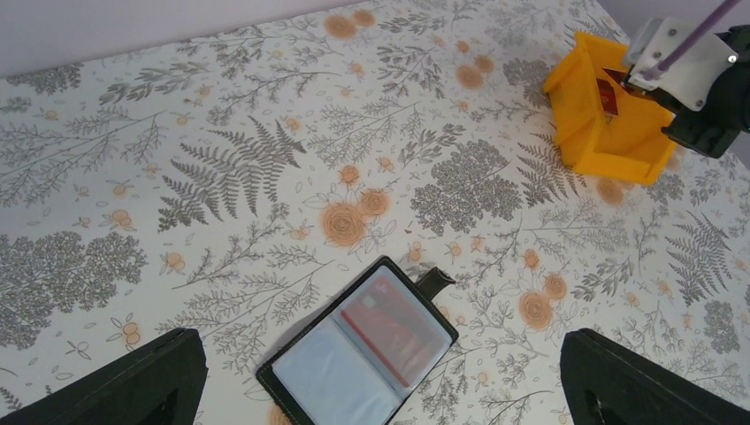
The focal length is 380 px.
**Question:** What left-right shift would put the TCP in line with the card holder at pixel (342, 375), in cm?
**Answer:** 3.2cm left

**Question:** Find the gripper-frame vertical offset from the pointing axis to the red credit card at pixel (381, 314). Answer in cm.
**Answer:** 15.6cm down

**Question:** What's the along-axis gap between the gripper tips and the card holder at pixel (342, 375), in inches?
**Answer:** 6.1in

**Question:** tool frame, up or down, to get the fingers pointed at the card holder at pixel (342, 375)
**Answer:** down

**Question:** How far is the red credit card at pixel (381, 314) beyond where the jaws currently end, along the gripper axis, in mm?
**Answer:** 200mm

